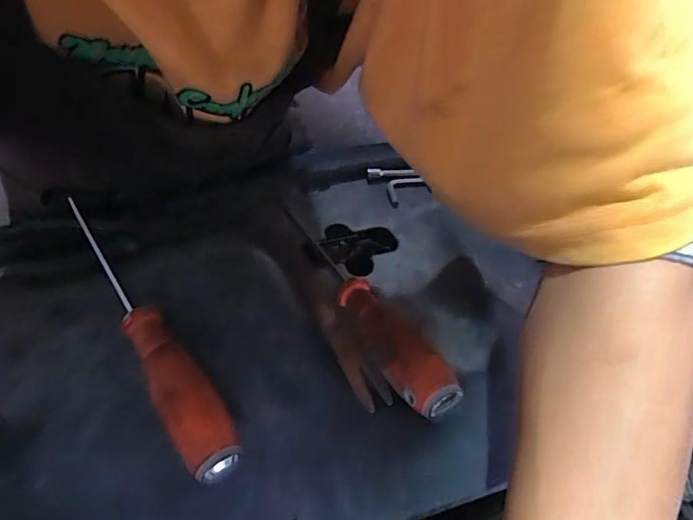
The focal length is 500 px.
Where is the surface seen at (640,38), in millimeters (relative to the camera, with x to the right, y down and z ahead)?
(107, -81, 192)

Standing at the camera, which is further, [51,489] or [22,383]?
[22,383]

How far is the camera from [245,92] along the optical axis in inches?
8.91

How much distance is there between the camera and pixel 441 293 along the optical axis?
1.259 ft

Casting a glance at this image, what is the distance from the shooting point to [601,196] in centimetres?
20.9

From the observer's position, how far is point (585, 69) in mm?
193

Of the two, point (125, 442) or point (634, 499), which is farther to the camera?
point (125, 442)

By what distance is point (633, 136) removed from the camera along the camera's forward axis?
0.197 metres

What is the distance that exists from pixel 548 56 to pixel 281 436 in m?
0.229

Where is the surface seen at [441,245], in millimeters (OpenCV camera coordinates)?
(75, -12, 407)

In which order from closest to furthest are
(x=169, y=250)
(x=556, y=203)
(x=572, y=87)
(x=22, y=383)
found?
(x=572, y=87) < (x=556, y=203) < (x=22, y=383) < (x=169, y=250)

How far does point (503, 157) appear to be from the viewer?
22.1 cm

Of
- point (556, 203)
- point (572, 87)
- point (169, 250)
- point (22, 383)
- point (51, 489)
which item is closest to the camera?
point (572, 87)

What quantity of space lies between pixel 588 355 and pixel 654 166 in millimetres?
78

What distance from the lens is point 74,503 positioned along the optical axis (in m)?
0.252

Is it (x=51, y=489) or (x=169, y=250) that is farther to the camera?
(x=169, y=250)

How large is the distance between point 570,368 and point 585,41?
129 mm

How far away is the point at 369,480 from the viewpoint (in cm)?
27.4

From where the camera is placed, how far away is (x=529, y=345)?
24.8 cm

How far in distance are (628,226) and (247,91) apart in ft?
0.557

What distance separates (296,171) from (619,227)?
33.4 cm

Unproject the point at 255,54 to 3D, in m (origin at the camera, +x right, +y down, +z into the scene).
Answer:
(-0.041, -0.092, 0.220)

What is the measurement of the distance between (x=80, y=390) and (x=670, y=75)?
0.329 metres
